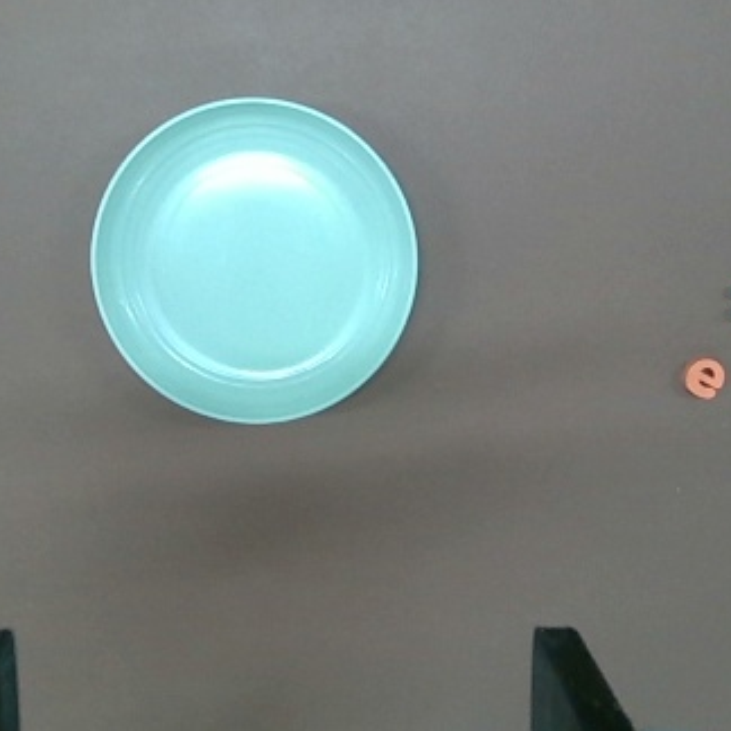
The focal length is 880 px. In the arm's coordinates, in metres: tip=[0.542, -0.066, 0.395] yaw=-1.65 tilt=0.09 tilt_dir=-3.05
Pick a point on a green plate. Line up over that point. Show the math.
Green plate: pixel (251, 260)
Spot straight below the gripper: (305, 305)
Error right in the image ≈ -0.033 m
Error up in the image ≈ 0.028 m
Image right, in the arm's axes = (cos(yaw), sin(yaw)) = (cos(-1.65), sin(-1.65)) = (-0.079, -0.997)
Image up, in the arm's axes = (-sin(yaw), cos(yaw)) = (0.997, -0.079)
Move = error right × image right + error up × image up = -0.033 × (-0.079, -0.997) + 0.028 × (0.997, -0.079) = (0.031, 0.031) m
Target = tip + move = (0.542, -0.066) + (0.031, 0.031) = (0.573, -0.035) m
Length of the move = √(0.031² + 0.031²) = 0.044 m
Already lined up (within 0.02 m)? 0.044 ≥ 0.02, so no
